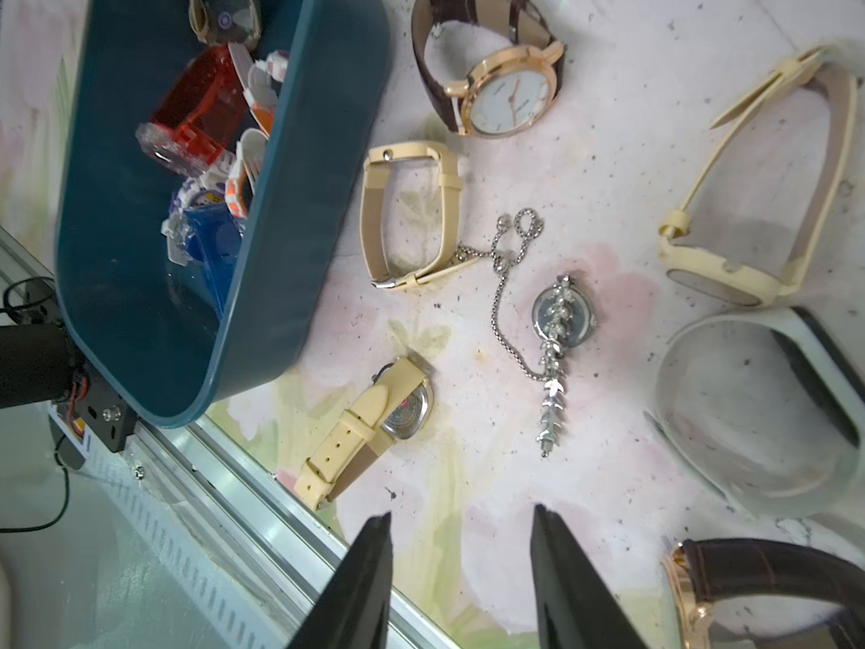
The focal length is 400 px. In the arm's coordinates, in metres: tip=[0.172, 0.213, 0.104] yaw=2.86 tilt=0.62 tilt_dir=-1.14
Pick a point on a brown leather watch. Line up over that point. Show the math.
Brown leather watch: at (861, 643)
Where the gripper would land: (548, 429)
Offset right in the picture ≈ 0.101 m
Offset up in the picture ≈ -0.048 m
Picture right, in the arm's axes = (cos(yaw), sin(yaw)) = (cos(2.86), sin(2.86)) = (-0.961, 0.278)
Picture up, in the arm's axes = (-sin(yaw), cos(yaw)) = (-0.278, -0.961)
Move = offset right × picture right + offset up × picture up = 0.101 × (-0.961, 0.278) + (-0.048) × (-0.278, -0.961) = (-0.084, 0.074) m
Goal = tip + move = (0.172, 0.213) + (-0.084, 0.074) = (0.088, 0.287) m
Length of the move = √((-0.084)² + 0.074²) = 0.112 m
Lined up to begin with (within 0.02 m)? 0.112 ≥ 0.02, so no
